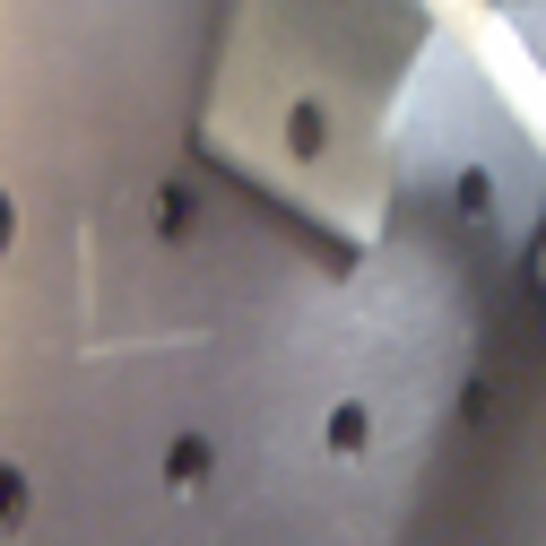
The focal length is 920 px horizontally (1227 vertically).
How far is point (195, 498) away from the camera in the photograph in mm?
115

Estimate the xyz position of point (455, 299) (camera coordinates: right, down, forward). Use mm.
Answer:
(27, 3, 134)

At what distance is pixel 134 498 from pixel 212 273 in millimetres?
23

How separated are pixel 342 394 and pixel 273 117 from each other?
0.031 meters

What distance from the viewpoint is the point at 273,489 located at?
120 mm

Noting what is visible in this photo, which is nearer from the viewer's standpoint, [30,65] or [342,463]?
[30,65]

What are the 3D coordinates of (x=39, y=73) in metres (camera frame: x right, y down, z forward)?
(-0.027, -0.017, 0.103)

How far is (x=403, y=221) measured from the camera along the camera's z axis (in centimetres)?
12.9

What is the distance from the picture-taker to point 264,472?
4.69 inches

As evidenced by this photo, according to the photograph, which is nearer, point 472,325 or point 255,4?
point 255,4

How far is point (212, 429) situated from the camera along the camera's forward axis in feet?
0.378

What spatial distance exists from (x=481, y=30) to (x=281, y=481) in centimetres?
5.1

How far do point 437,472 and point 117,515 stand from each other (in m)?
0.050

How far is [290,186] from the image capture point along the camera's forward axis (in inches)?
4.60

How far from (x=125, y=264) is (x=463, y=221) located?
0.053 metres

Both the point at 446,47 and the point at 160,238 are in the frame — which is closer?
the point at 160,238

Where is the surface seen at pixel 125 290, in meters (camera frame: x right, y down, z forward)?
(-0.018, 0.002, 0.109)

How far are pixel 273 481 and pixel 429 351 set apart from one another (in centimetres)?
2.9

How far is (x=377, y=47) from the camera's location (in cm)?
12.2

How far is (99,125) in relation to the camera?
0.350ft

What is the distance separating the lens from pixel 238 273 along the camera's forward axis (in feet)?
0.382
